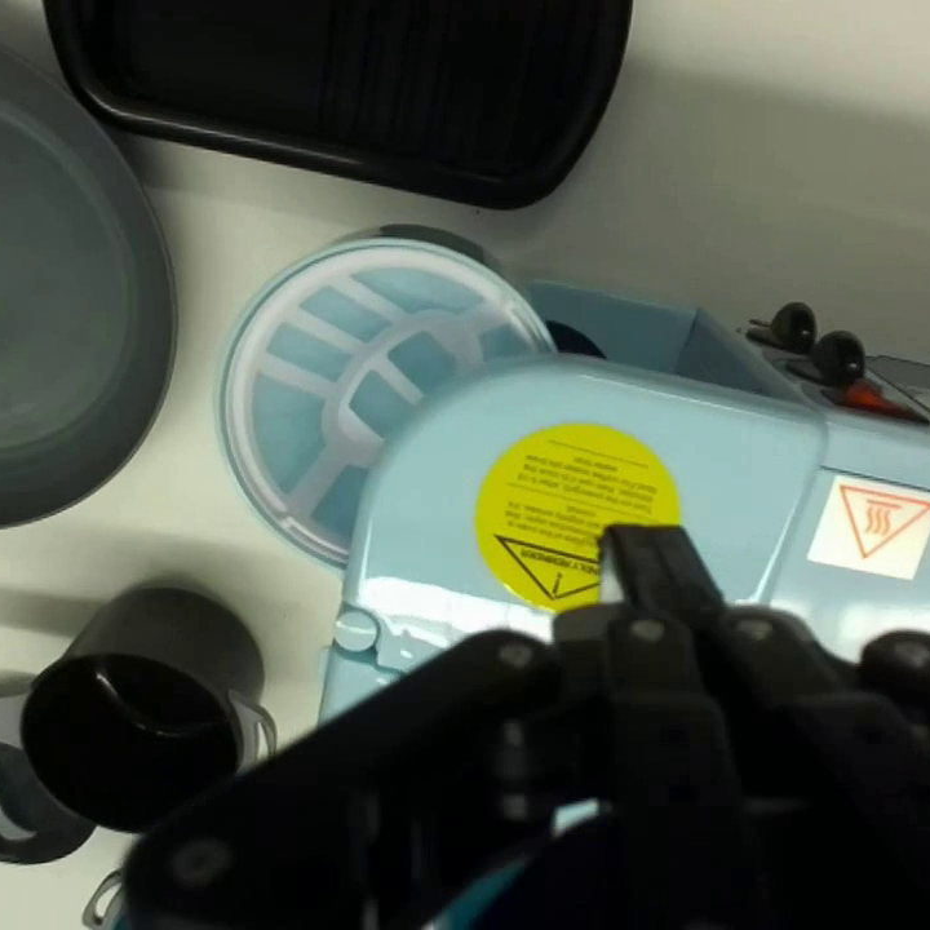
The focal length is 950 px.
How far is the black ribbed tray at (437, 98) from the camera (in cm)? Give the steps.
Physical size ≈ 24.2 cm
Edges: (85, 103), (606, 103)
Apparent size = 606 - 85 = 521 px
Depth = focal length × physical size / apparent size = 950 × 24.2 / 521 = 44.1 cm
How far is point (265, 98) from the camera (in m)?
0.449
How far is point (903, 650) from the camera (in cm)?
12.1
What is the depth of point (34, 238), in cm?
48.0
